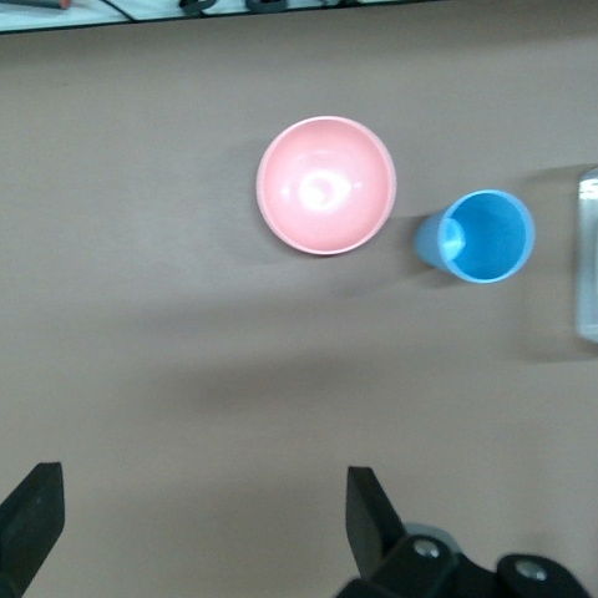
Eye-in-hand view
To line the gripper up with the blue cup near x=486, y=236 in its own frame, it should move 27 cm right and 9 cm up.
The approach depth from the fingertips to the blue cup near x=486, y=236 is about 34 cm.
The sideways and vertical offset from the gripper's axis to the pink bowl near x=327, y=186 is 11 cm right and 14 cm up.
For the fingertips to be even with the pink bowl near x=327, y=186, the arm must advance 38 cm.
